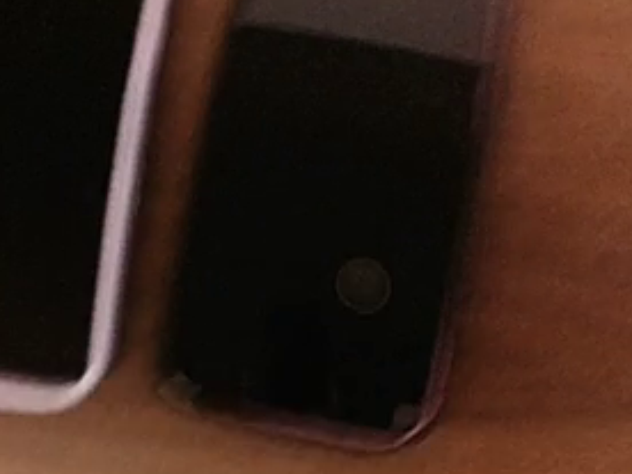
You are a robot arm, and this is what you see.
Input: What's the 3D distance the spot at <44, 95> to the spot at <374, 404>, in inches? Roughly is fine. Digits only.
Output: 5
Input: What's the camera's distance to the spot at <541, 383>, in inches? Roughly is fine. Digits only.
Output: 8
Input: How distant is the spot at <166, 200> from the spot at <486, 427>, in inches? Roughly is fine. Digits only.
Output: 4
